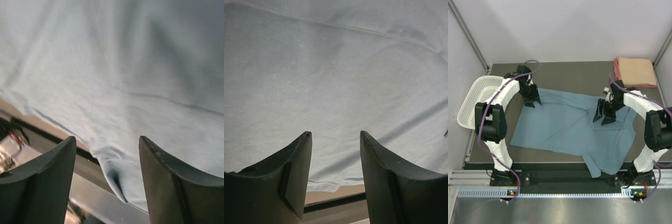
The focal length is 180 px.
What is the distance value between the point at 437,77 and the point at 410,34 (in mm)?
96

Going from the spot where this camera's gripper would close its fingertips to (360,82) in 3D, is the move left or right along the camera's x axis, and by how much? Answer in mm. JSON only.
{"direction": "right", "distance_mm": 31}

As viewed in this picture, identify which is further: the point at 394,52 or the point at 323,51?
the point at 394,52

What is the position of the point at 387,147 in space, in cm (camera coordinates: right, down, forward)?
(9.7, 6.7, 34.4)

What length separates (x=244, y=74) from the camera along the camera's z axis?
181mm

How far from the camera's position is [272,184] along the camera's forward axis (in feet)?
0.201

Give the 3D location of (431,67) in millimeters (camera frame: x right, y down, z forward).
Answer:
(133, -62, 253)

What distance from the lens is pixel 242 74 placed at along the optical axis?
180 mm

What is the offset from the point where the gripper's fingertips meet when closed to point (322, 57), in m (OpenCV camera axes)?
(-0.014, -0.077, 0.046)

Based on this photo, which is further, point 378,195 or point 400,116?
point 400,116

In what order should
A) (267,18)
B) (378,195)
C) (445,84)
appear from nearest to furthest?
1. (378,195)
2. (267,18)
3. (445,84)

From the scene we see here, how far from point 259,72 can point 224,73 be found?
32mm

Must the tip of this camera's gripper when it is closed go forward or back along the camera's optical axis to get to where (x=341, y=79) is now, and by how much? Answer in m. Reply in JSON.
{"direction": "forward", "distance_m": 0.071}

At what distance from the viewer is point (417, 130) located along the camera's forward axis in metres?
0.340

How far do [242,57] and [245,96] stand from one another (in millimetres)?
44

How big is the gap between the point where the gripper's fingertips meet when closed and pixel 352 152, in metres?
0.180

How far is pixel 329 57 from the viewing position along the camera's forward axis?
0.198 metres

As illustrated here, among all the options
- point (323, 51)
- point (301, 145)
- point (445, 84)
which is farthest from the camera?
point (445, 84)

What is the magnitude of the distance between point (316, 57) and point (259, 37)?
0.192 ft

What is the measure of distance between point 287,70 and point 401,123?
212mm

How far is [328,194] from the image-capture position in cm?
39.2

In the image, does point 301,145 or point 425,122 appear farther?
point 425,122

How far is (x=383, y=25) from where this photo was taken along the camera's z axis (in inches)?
7.58

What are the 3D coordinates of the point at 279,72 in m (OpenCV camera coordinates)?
(-0.059, -0.042, 0.190)

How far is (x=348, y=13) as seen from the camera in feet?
0.570

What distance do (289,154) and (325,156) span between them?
0.216 metres

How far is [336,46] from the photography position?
192 millimetres
